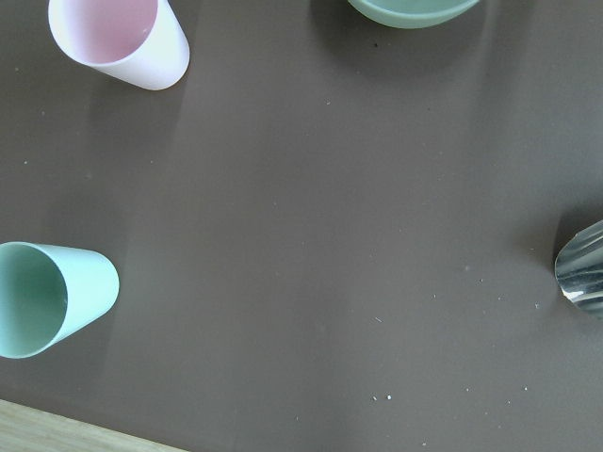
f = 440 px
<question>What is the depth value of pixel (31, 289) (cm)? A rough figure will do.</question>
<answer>34 centimetres.</answer>
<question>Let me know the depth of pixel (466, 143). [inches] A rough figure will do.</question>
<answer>13 inches.</answer>
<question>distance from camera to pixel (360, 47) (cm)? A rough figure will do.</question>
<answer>34 centimetres.</answer>
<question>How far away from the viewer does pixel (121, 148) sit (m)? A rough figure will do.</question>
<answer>0.36 metres.</answer>
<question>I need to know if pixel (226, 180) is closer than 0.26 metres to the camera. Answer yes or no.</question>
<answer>No.</answer>
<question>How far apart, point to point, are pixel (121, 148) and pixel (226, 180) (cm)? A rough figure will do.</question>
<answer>9 centimetres.</answer>
